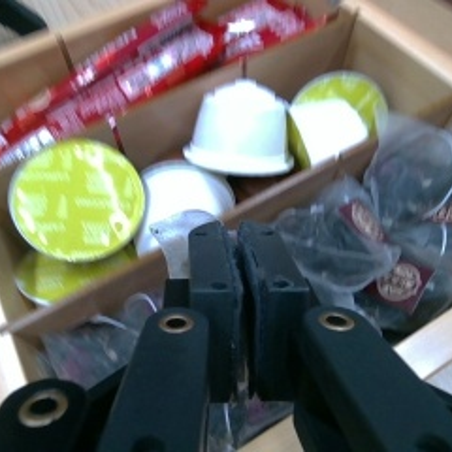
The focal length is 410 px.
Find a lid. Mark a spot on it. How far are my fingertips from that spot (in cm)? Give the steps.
Where the fingertips would meet: at (227, 249), depth ≈ 11.2 cm
Lid: at (74, 196), depth ≈ 16.6 cm
Forward = object depth - fingertip depth = 16.6 - 11.2 = 5.4 cm
Right of the fingertips ≈ -5.8 cm
Down from the fingertips ≈ -1.8 cm
Total distance = sqrt(forward^2 + right^2 + down^2) = sqrt(5.4^2 + (-5.8)^2 + (-1.8)^2) = 8.1 cm
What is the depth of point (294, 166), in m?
0.18
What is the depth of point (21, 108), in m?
0.23
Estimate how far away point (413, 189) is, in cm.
16.1
